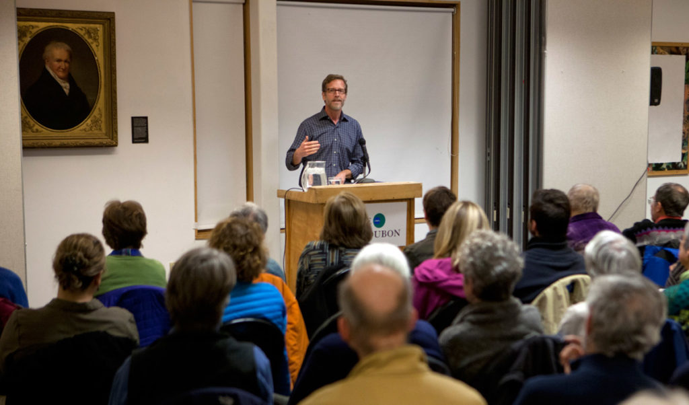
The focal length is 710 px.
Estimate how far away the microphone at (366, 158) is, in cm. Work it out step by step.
Edge pixels: (364, 138), (364, 183)
True size parallel to the image plane ~ 35.7 cm
Size in the image = 183 - 138 = 45 px
Depth = focal length * true size / size in the image = 710 * 35.7 / 45 = 563.3 cm
